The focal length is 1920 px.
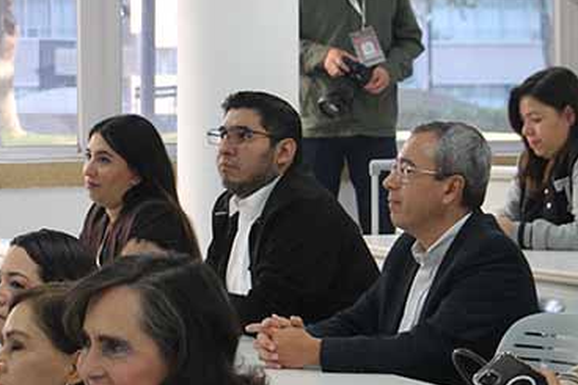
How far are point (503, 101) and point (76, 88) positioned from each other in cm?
243

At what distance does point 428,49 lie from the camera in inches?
420

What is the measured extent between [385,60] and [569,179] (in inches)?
78.5

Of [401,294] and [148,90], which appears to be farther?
[148,90]

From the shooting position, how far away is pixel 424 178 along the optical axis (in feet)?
16.0

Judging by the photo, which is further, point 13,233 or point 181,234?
point 13,233

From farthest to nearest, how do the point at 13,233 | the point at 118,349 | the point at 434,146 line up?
the point at 13,233 > the point at 434,146 > the point at 118,349

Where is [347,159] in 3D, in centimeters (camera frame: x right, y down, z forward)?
(26, -15, 865)

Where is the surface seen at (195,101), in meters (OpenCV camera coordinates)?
(-0.36, -0.35, 7.45)

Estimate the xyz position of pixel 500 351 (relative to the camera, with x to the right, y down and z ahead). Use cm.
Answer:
(50, 37, 451)

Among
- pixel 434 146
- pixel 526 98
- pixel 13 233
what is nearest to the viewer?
pixel 434 146

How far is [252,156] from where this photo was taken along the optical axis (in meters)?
5.77

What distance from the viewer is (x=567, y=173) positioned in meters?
6.72

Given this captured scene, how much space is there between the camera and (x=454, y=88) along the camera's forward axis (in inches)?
423

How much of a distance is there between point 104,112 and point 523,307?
548 centimetres

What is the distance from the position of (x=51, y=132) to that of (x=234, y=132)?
14.6 feet

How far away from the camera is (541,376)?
3.77m

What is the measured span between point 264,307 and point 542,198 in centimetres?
164

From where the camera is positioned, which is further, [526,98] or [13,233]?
[13,233]

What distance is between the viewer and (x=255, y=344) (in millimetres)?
5165

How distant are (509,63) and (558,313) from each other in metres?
6.11

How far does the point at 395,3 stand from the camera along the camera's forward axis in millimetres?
8829

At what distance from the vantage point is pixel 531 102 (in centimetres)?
662
